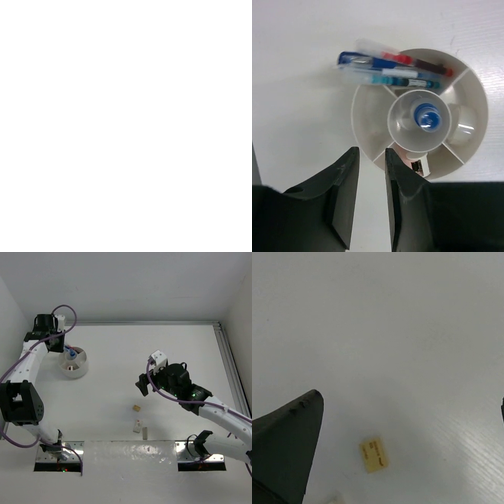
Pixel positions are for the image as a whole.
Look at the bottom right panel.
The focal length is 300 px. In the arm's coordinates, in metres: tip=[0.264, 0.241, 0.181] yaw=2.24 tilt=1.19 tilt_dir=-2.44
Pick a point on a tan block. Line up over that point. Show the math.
Tan block: pixel (372, 454)
Where the gripper would land: (427, 431)
Gap right in the picture ≈ -0.057 m
Gap up in the picture ≈ -0.024 m
Picture right, in the arm's axes = (cos(yaw), sin(yaw)) = (cos(2.24), sin(2.24)) = (-0.620, 0.784)
Picture up, in the arm's axes = (-sin(yaw), cos(yaw)) = (-0.784, -0.620)
Move = gap right × picture right + gap up × picture up = -0.057 × (-0.620, 0.784) + (-0.024) × (-0.784, -0.620) = (0.054, -0.030) m
Goal = tip + move = (0.264, 0.241) + (0.054, -0.030) = (0.318, 0.211) m
Length of the move = √(0.054² + (-0.030)²) = 0.062 m
Lined up already (within 0.02 m)? 0.062 ≥ 0.02, so no
